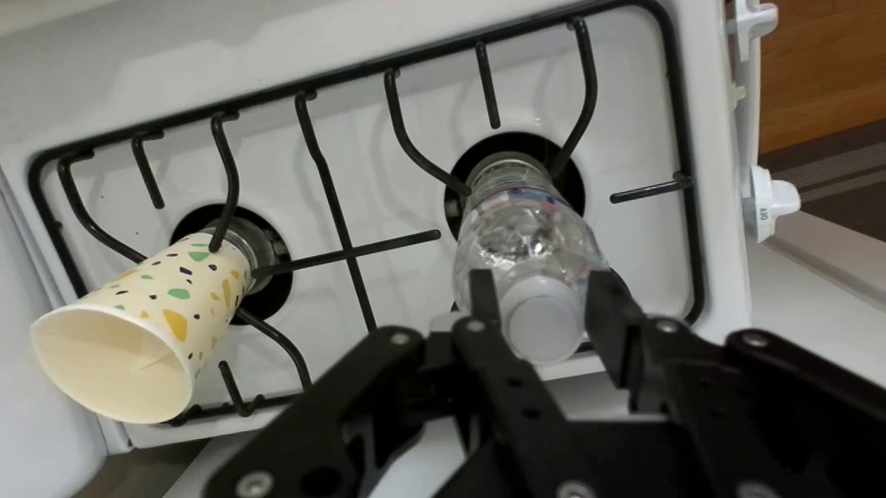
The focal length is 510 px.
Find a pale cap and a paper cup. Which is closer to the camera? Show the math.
Pale cap: at (544, 330), depth ≈ 16.7 cm
Paper cup: at (176, 297), depth ≈ 29.5 cm
Depths: 16.7 < 29.5
Answer: pale cap
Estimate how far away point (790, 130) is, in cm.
112.8
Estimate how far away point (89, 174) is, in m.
0.379
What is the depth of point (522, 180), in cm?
26.7
